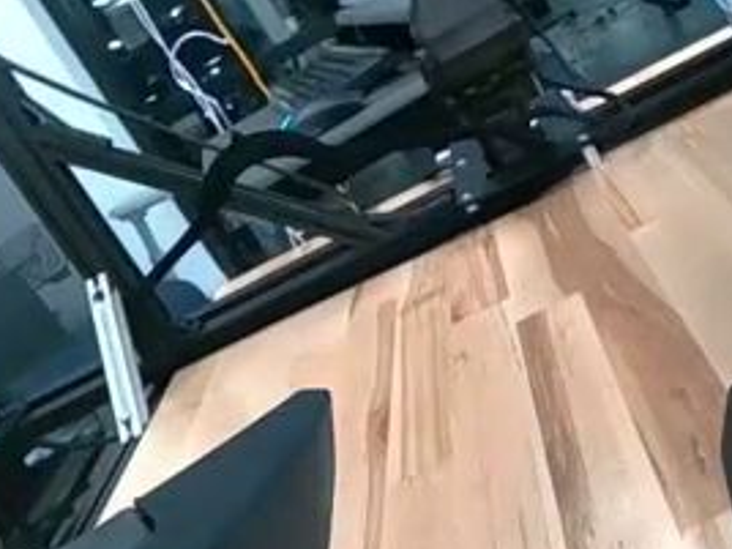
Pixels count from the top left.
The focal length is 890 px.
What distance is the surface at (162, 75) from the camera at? approx. 370.2 cm
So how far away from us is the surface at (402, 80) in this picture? approx. 112.8 cm
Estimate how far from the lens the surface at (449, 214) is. approx. 72.9 cm
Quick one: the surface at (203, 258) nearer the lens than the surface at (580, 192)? no
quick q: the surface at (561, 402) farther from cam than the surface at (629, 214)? no
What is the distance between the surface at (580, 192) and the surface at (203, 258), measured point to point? approx. 34.2 cm
